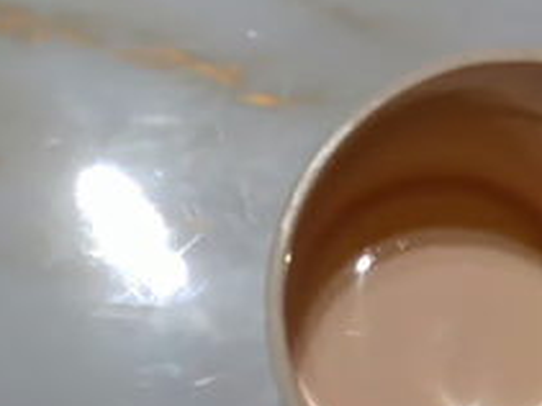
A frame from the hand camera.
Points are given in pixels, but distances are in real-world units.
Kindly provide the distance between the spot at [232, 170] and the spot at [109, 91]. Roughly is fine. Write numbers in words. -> five centimetres
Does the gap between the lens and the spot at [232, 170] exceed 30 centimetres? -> yep
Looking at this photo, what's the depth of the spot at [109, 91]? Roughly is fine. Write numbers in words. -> thirty-nine centimetres
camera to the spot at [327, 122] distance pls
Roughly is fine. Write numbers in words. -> thirty-nine centimetres
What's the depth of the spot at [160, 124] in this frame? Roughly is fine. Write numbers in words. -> thirty-eight centimetres
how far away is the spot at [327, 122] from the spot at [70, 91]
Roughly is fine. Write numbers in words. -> eight centimetres
